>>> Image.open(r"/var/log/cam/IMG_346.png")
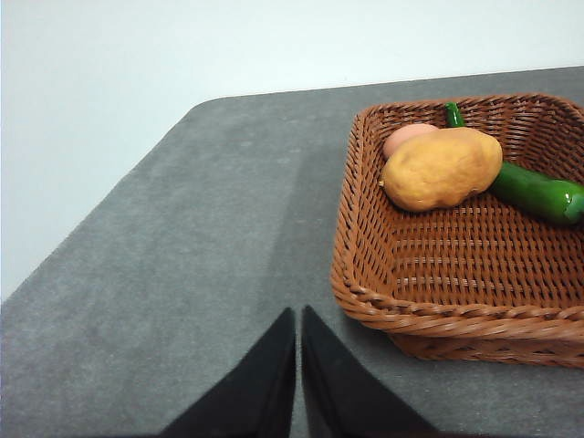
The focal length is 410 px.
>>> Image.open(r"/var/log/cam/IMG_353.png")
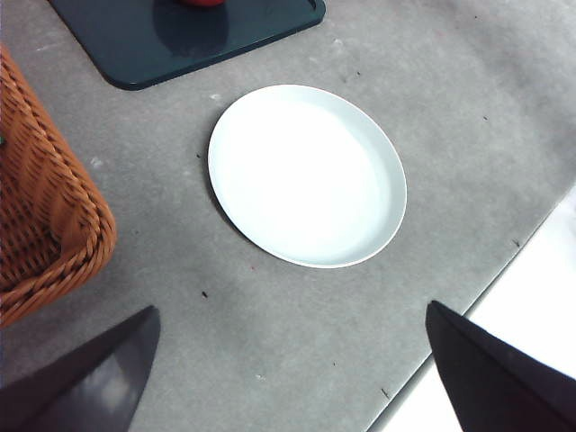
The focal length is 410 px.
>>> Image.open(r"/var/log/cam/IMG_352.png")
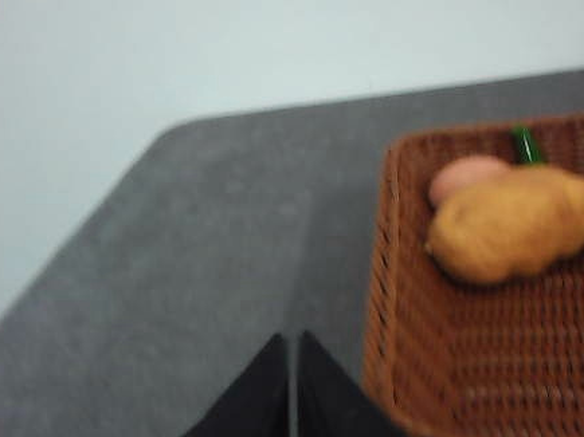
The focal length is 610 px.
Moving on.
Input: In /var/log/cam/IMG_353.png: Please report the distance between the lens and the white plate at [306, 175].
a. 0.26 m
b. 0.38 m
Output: b. 0.38 m
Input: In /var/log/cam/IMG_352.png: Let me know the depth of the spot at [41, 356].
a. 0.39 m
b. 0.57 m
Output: a. 0.39 m
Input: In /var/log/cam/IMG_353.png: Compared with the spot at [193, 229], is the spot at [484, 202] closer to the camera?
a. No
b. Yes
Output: a. No
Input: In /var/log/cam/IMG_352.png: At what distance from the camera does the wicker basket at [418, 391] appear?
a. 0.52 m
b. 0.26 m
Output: b. 0.26 m
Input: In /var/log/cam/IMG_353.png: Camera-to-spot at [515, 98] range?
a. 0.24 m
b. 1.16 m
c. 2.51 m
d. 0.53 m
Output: d. 0.53 m
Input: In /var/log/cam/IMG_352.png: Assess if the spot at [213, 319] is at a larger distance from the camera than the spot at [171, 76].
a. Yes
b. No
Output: b. No
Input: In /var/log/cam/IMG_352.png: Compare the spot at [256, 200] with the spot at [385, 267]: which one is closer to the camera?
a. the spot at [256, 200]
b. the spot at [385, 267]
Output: b. the spot at [385, 267]
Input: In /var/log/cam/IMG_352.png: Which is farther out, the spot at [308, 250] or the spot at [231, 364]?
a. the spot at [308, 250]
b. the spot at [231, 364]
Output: a. the spot at [308, 250]
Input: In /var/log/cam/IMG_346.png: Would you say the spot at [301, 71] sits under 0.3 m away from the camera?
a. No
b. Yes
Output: a. No
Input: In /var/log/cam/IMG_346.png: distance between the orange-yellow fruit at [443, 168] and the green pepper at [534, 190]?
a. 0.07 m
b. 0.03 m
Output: a. 0.07 m
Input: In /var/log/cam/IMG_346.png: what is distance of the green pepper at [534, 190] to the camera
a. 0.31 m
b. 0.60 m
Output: a. 0.31 m
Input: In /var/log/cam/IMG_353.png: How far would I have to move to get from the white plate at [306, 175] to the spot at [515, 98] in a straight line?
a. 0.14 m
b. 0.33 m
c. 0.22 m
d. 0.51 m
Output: b. 0.33 m
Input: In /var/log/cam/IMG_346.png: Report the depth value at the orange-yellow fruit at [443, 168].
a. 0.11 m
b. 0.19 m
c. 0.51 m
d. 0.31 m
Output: d. 0.31 m
